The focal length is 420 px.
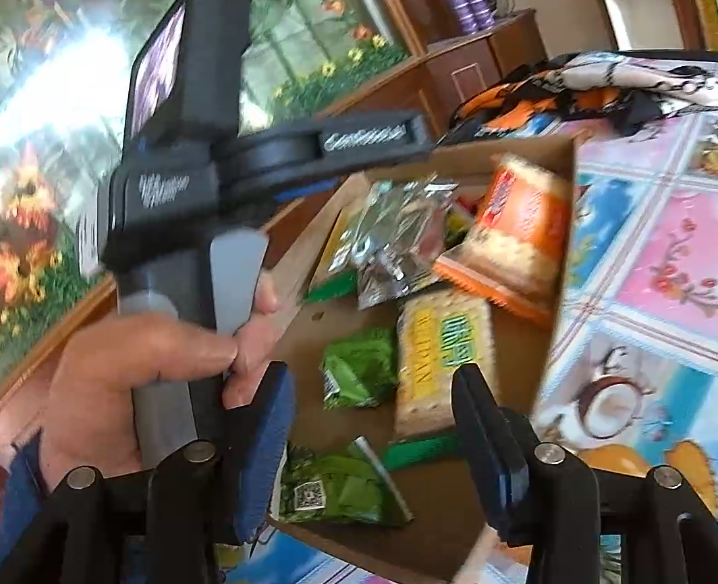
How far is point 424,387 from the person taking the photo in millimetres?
185

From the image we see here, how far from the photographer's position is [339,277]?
28.3 centimetres

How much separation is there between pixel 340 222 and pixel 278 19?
1.036 meters

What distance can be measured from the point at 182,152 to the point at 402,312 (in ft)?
0.492

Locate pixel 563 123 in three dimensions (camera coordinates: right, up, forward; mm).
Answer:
(217, 176, 377)

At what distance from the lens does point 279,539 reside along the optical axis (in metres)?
0.184

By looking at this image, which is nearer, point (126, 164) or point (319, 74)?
point (126, 164)

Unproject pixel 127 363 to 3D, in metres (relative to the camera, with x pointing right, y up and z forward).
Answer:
(-0.076, -0.025, 0.121)

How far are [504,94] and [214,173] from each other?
1.448 feet

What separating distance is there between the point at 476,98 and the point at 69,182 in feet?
2.955

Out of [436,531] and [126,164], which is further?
[436,531]

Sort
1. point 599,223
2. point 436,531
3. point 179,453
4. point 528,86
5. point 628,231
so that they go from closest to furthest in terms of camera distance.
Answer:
1. point 179,453
2. point 436,531
3. point 628,231
4. point 599,223
5. point 528,86

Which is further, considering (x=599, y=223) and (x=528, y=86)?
(x=528, y=86)

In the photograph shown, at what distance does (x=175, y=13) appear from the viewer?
0.124m

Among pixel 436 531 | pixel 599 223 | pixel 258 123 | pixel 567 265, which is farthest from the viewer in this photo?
pixel 258 123

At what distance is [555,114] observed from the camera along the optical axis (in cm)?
39.4

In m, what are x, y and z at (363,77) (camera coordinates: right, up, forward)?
(0.011, 0.668, 1.175)

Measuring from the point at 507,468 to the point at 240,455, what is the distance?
2.11 inches

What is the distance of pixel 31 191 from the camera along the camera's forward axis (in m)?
0.724

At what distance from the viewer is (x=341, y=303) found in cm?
29.8

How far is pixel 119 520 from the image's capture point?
0.066m

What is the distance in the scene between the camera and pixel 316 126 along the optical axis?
0.428 ft

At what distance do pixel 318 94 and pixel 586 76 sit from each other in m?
0.941
